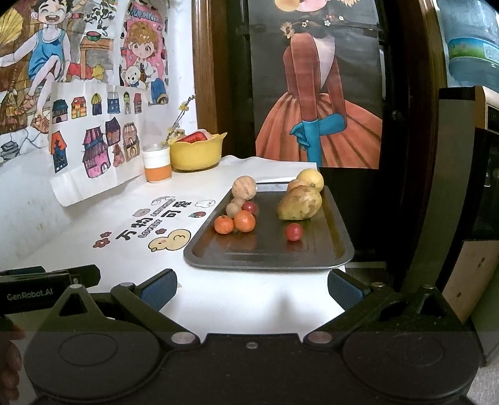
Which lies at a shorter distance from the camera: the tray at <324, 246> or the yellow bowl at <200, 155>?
the tray
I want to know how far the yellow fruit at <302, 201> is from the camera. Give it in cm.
~34.0 centimeters
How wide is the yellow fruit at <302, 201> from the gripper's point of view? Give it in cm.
~6.5 centimeters
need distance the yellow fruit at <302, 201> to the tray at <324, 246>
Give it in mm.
~83 millimeters
